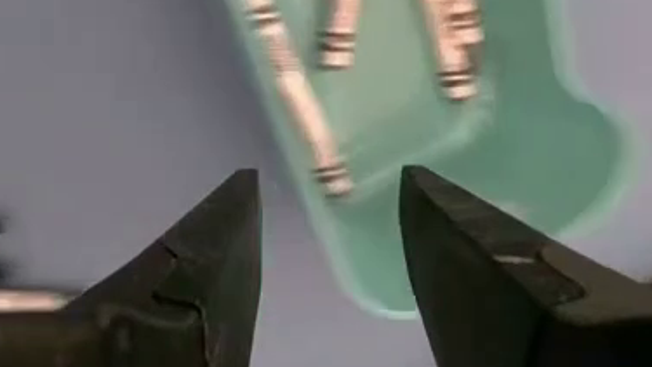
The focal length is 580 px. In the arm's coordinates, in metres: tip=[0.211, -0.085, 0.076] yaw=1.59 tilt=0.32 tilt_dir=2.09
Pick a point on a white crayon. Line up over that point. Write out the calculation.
White crayon: at (294, 84)
Spot straight below the gripper: (232, 110)
Gap right in the picture: about 0.019 m
Gap up in the picture: about 0.010 m
Picture right, in the arm's axes = (cos(yaw), sin(yaw)) = (cos(1.59), sin(1.59)) = (-0.019, 1.000)
Picture up, in the arm's axes = (-sin(yaw), cos(yaw)) = (-1.000, -0.019)
Move = gap right * picture right + gap up * picture up = 0.019 * (-0.019, 1.000) + 0.010 * (-1.000, -0.019) = (-0.010, 0.019) m
Target = tip + move = (0.211, -0.085) + (-0.010, 0.019) = (0.201, -0.066) m
Length of the move = sqrt((-0.010)^2 + 0.019^2) = 0.021 m
Lined up already (within 0.02 m)? 0.021 >= 0.02, so no
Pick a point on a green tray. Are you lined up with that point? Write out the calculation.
Green tray: at (525, 143)
Spot straight below the gripper: (232, 110)
Gap right in the picture: about 0.105 m
Gap up in the picture: about -0.014 m
Picture right, in the arm's axes = (cos(yaw), sin(yaw)) = (cos(1.59), sin(1.59)) = (-0.019, 1.000)
Picture up, in the arm's axes = (-sin(yaw), cos(yaw)) = (-1.000, -0.019)
Move = gap right * picture right + gap up * picture up = 0.105 * (-0.019, 1.000) + (-0.014) * (-1.000, -0.019) = (0.012, 0.105) m
Target = tip + move = (0.211, -0.085) + (0.012, 0.105) = (0.223, 0.020) m
Length of the move = sqrt(0.012^2 + 0.105^2) = 0.106 m
Lined up (within 0.02 m)? 0.106 >= 0.02, so no
